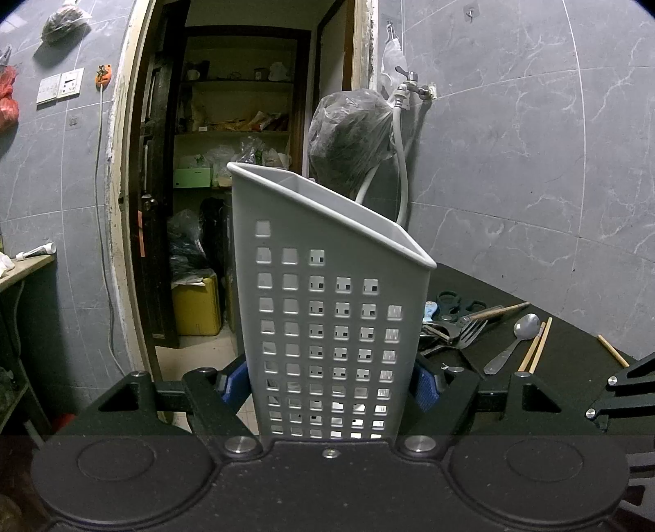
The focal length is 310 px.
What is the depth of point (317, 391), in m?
0.12
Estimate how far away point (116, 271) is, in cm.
74.2
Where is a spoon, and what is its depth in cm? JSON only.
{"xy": [526, 327], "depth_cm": 35.6}
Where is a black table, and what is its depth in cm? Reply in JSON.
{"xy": [573, 368], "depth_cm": 27.6}
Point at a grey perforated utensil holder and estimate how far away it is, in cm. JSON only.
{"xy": [328, 311], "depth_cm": 10.5}
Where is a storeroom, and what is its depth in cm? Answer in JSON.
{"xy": [235, 106], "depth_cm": 176.6}
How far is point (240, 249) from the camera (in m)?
0.10
